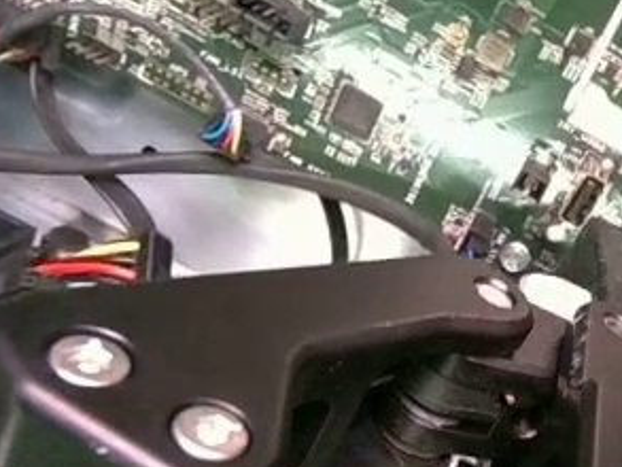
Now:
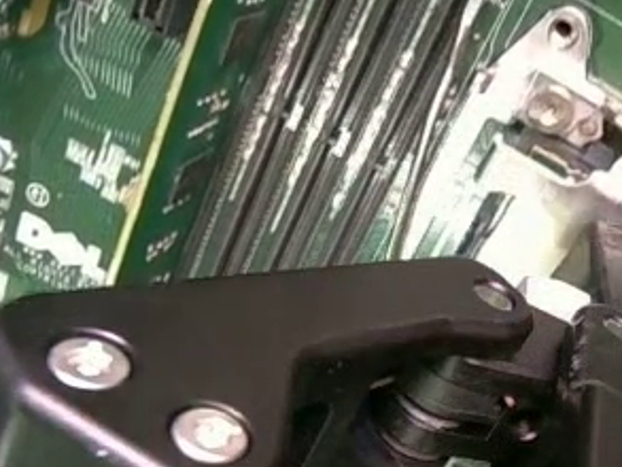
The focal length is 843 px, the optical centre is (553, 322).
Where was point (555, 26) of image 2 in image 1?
out of view
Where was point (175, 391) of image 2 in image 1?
on the gripper
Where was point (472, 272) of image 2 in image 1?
on the gripper
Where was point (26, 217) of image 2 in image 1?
out of view
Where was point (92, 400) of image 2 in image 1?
on the gripper
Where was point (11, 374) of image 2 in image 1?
on the gripper
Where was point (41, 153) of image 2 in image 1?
out of view
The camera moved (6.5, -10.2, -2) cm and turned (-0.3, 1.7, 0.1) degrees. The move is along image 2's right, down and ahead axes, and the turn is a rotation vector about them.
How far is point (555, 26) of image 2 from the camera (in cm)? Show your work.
Match in image 1: out of view, so can't triangulate
Depth ≈ 15.6 cm
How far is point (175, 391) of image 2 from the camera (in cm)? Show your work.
Match in image 1: it moves with the camera, so can't triangulate
Depth ≈ 7.1 cm
